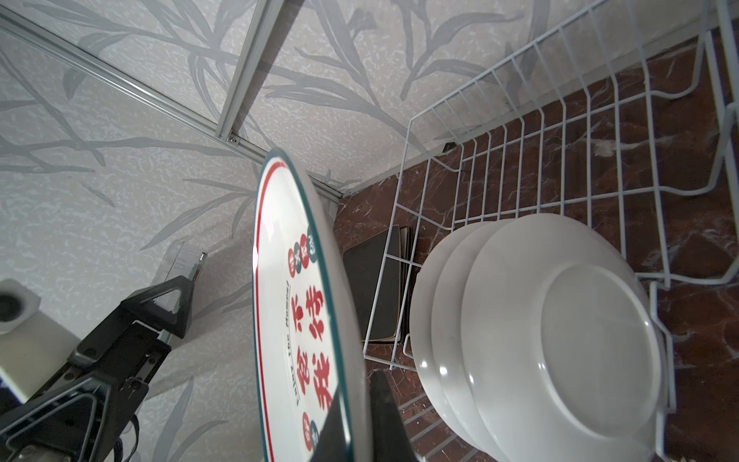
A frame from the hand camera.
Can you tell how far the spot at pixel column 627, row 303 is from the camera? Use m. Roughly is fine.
0.20m
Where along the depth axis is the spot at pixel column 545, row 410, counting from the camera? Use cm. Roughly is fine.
17cm
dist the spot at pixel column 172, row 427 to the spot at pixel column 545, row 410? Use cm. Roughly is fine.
79cm
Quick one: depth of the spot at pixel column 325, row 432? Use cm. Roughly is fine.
7cm
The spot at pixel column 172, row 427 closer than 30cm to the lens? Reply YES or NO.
NO
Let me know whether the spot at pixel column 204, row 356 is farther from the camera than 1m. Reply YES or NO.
NO
